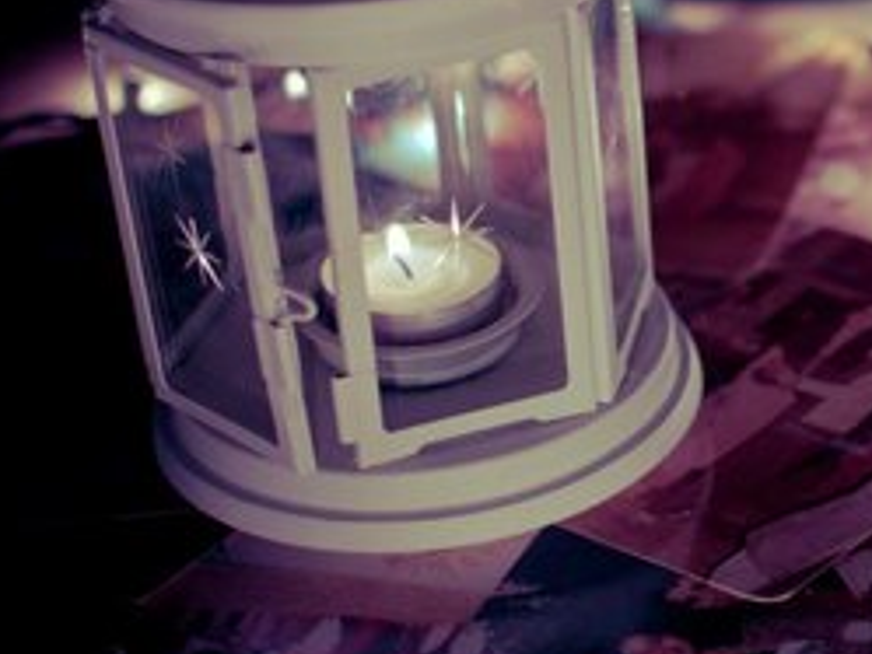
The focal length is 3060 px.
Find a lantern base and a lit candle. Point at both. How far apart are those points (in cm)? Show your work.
Lantern base: pixel (453, 470), depth ≈ 64.5 cm
Lit candle: pixel (425, 281), depth ≈ 66.1 cm
Gap across the image ≈ 4.0 cm
Depth gap = 66.1 - 64.5 = 1.6 cm
Distance = sqrt(gap across the image^2 + depth gap^2) = sqrt(4.0^2 + 1.6^2) = 4.3 cm
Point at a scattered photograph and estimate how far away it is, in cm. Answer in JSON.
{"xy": [838, 407], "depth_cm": 68.9}
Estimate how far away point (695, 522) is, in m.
0.655
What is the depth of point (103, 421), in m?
0.691
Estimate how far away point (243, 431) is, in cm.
64.3
